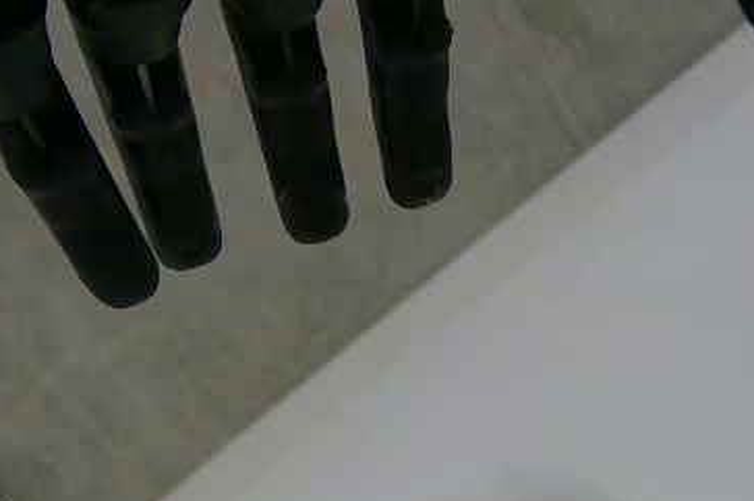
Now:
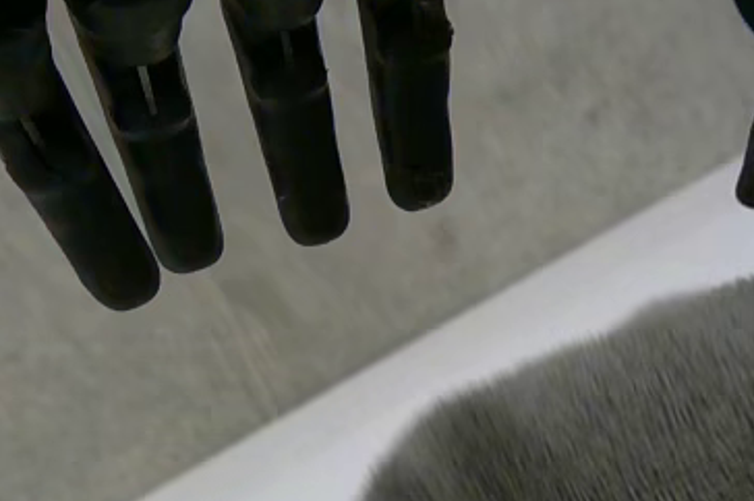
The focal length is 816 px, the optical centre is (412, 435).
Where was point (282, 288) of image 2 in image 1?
[583, 5]
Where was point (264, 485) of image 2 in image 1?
[616, 192]
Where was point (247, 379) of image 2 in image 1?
[557, 110]
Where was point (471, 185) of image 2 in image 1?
out of view
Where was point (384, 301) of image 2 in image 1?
[687, 1]
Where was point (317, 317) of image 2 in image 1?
[620, 31]
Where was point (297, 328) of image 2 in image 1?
[600, 46]
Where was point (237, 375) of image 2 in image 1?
[547, 107]
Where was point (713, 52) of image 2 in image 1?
out of view
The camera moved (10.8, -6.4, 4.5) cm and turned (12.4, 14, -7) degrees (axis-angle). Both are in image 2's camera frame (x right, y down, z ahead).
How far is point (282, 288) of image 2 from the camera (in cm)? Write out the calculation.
Same point in image 1: (583, 5)
Lens distortion: small
Corrected for the turn = (583, 5) rotated by (-12.4, -14, 7) degrees = (411, 228)
Shift in x = 411 - 282 = 129 px
Pixels from centre = 411 - 412 = -1 px
Depth = (focal length * move right - pixels from centre * move ahead) / shift = (816 * 10.8 - (-1) * 4.5) / 129 = (8812.8 - (-4.5)) / 129 = 8817.3 / 129 = 68.4 cm
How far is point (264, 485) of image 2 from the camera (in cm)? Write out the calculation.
Same point in image 1: (616, 192)
Lens distortion: small
Corrected for the turn = (616, 192) rotated by (-12.4, -14, 7) degrees = (424, 393)
Shift in x = 424 - 264 = 160 px
Pixels from centre = 424 - 412 = 12 px
Depth = (focal length * move right - pixels from centre * move ahead) / shift = (816 * 10.8 - 12 * 4.5) / 160 = (8812.8 - 54) / 160 = 8758.8 / 160 = 54.7 cm
